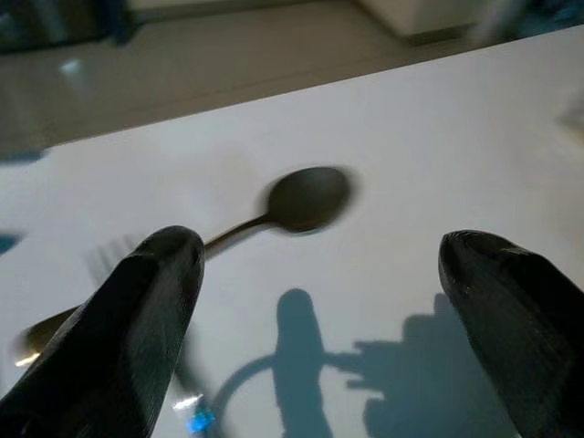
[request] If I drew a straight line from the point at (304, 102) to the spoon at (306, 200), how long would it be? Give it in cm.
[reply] I get 10.7cm.
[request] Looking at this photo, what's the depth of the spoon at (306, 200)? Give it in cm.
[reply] Roughly 22.2cm from the viewpoint.
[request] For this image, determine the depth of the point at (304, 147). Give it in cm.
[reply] About 26.3cm from the camera.
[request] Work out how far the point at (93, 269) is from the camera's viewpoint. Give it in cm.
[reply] Estimated at 19.1cm.
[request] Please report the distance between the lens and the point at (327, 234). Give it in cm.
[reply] I'd estimate 22.1cm.
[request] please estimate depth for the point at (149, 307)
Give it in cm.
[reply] 6.7cm.
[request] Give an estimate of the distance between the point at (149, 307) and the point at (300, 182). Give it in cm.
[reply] ~17.0cm
